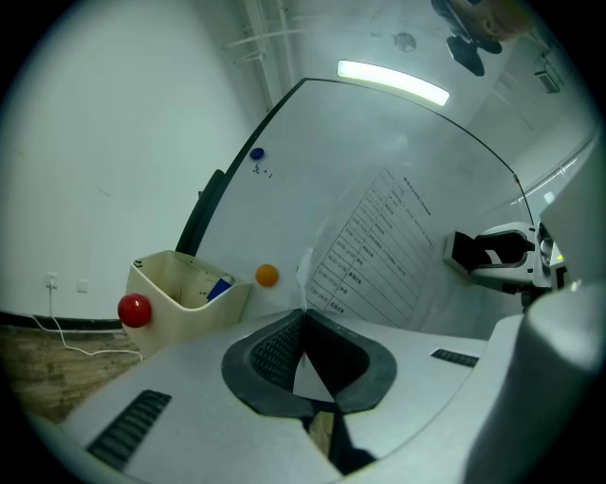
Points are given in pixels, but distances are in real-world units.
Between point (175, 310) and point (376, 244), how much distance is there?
20.5cm

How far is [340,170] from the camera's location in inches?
9.23

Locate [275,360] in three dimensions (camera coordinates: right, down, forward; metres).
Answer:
(-0.015, 0.067, 0.067)

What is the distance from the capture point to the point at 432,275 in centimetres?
15.5

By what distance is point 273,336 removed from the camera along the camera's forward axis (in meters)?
0.069

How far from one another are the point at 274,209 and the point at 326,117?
287 millimetres

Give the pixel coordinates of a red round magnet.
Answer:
(135, 310)

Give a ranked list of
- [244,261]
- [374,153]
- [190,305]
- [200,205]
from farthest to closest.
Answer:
[374,153]
[200,205]
[244,261]
[190,305]

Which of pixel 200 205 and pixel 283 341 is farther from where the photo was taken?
pixel 200 205

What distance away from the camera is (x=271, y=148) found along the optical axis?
0.261 m

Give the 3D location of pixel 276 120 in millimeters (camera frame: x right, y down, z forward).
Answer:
(-66, -304, 292)

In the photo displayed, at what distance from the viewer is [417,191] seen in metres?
0.197

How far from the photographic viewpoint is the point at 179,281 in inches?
5.49

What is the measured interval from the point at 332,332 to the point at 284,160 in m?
0.276

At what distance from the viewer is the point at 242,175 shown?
24.4cm

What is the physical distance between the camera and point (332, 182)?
228 millimetres

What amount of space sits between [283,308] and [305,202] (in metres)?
0.159

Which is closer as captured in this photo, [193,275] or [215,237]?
[193,275]
